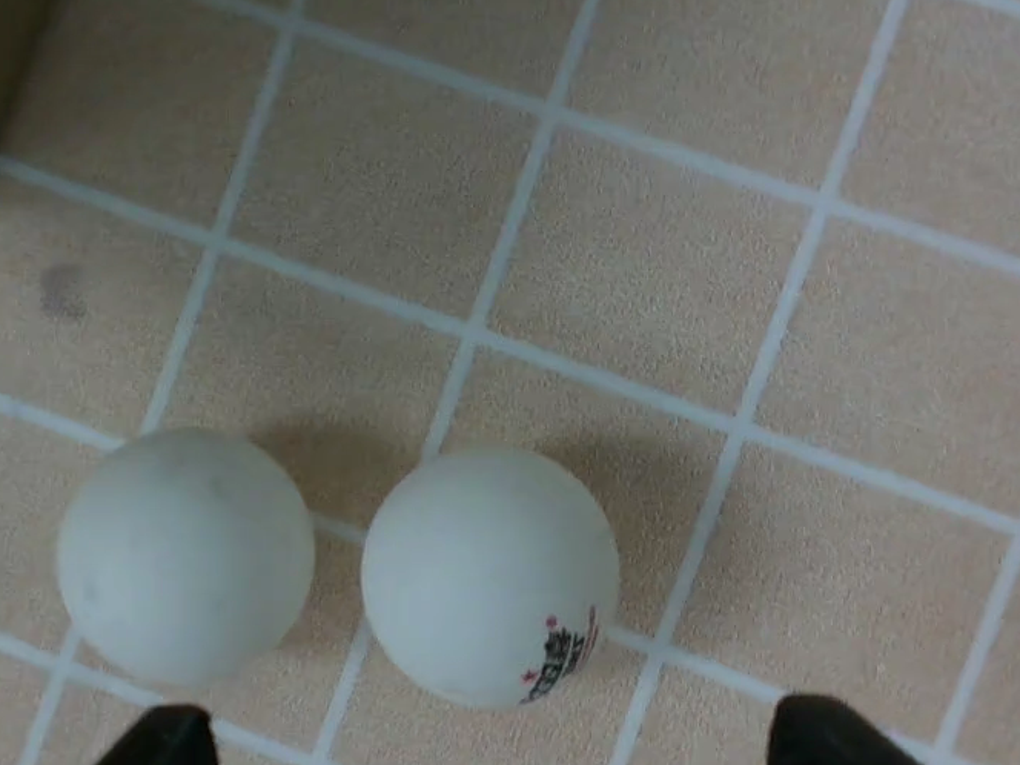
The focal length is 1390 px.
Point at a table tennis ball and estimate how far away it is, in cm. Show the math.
Location: (487, 559)
Edge pixels: (397, 666), (580, 484)
Span in the image = sqrt((580 - 397)**2 + (666 - 484)**2) = 258 px
Real span ~ 3.8 cm
Distance = focal length * real span / span in the image = 1390 * 3.8 / 258 = 20.5 cm
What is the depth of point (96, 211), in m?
0.244
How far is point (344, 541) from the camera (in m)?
0.239
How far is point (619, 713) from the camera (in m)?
0.233
